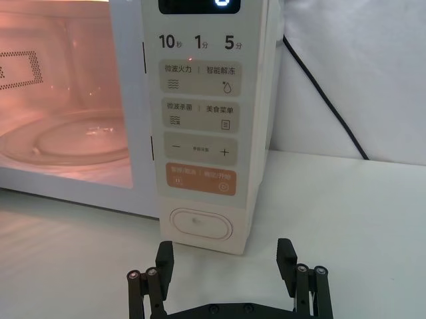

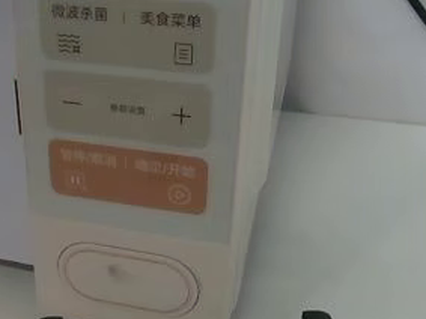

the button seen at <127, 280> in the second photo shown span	5.7 centimeters
